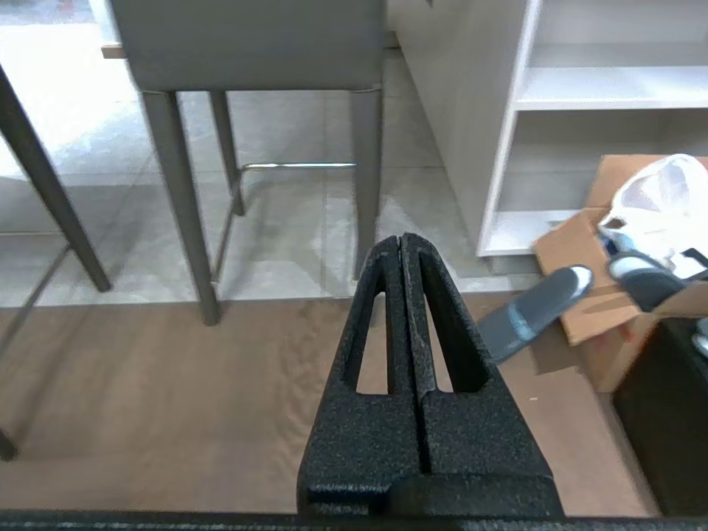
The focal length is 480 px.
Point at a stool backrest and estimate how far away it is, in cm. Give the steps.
Pixel: (202, 45)
Endpoints: (122, 45), (382, 45)
Span in the image = 382 - 122 = 260 px
Actual span ≈ 36.4 cm
Depth = focal length × actual span / span in the image = 480 × 36.4 / 260 = 67.2 cm
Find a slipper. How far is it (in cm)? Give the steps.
Pixel: (513, 325)
Endpoints: (526, 291), (548, 325)
Span in the image = √((548 - 526)² + (325 - 291)²) = 40 px
Actual span ≈ 7.8 cm
Depth = focal length × actual span / span in the image = 480 × 7.8 / 40 = 93.6 cm
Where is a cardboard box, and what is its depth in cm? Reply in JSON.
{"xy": [608, 327], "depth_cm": 79.5}
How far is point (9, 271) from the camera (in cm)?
117.3
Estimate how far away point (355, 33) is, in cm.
65.0
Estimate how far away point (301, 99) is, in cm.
194.8
